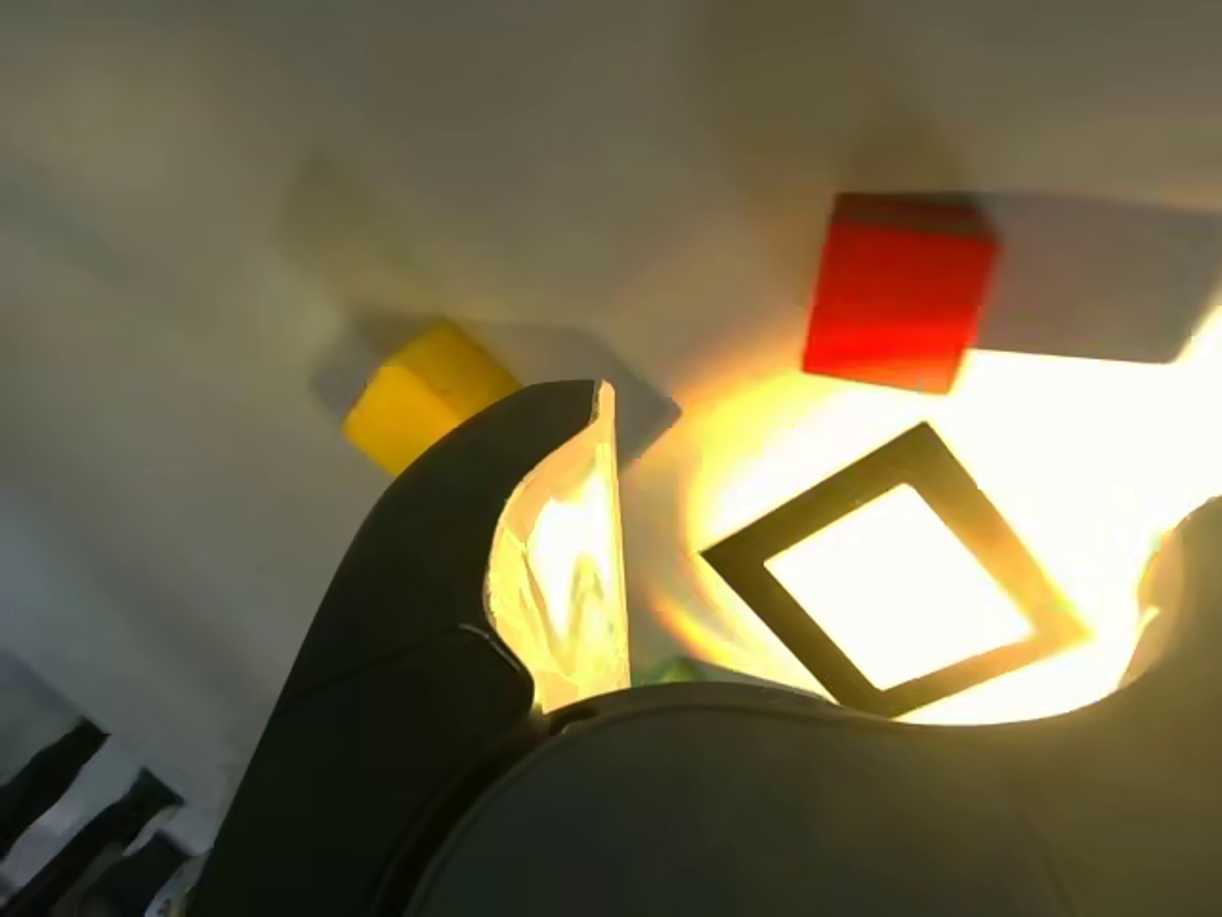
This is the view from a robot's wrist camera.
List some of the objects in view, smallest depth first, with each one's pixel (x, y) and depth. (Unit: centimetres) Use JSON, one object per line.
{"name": "red cube", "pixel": [904, 281], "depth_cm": 19.3}
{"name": "black square frame", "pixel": [919, 457], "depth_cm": 24.2}
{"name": "yellow cube", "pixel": [442, 377], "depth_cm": 25.2}

